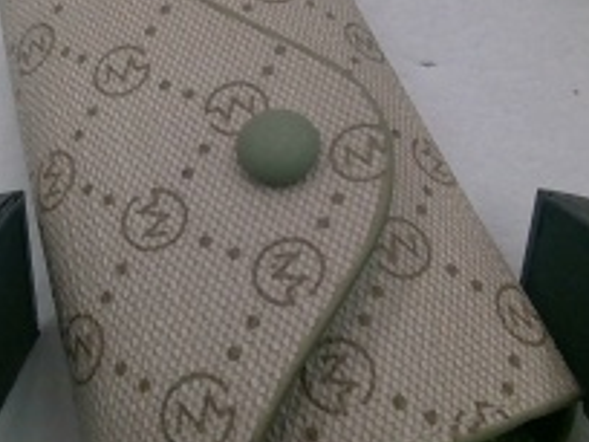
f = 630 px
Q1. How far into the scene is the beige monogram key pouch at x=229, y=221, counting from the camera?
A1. Approximately 7.4 centimeters

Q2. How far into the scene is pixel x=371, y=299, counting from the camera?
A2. Approximately 7.6 centimeters

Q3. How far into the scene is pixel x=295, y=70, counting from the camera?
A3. Approximately 8.4 centimeters

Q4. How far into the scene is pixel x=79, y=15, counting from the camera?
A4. Approximately 9.2 centimeters

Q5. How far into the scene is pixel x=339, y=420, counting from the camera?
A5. Approximately 6.9 centimeters

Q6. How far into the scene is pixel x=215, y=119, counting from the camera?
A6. Approximately 8.0 centimeters

